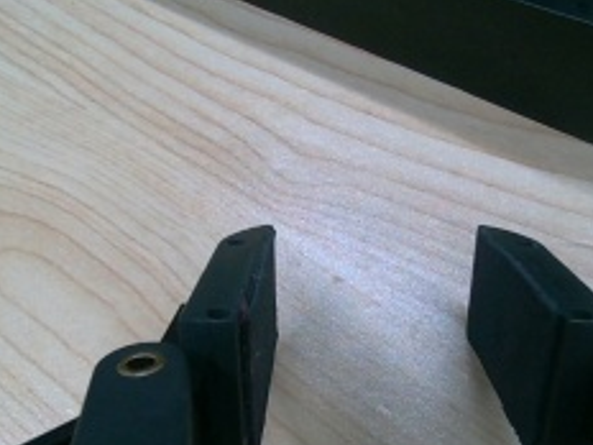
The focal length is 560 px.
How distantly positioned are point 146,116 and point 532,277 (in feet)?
0.368

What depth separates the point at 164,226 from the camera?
5.17 inches

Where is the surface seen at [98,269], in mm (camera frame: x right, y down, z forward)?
(-44, 11, 127)

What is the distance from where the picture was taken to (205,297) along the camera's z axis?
0.074 metres

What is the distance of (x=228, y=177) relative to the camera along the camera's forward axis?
0.449ft

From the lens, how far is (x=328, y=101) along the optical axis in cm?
14.7

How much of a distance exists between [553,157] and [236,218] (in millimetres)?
75

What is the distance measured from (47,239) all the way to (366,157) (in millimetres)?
78

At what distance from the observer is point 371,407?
3.98 inches

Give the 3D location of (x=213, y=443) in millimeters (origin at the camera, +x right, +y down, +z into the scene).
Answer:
(-11, 29, 71)

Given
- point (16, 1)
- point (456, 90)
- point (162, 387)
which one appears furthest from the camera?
point (16, 1)

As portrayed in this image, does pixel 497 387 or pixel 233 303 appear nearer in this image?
pixel 233 303

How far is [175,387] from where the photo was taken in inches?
2.47

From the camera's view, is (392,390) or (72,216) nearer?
(392,390)

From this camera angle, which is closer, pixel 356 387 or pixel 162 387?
pixel 162 387

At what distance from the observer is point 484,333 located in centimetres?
9.3

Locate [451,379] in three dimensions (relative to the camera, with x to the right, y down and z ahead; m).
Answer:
(0.029, 0.030, 0.102)

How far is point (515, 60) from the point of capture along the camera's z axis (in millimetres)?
124

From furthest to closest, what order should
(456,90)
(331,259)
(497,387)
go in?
(456,90)
(331,259)
(497,387)

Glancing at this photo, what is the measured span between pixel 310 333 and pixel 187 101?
0.077 metres

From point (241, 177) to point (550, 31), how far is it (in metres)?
0.075

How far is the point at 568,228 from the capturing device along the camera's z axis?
117 mm

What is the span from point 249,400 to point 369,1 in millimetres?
107
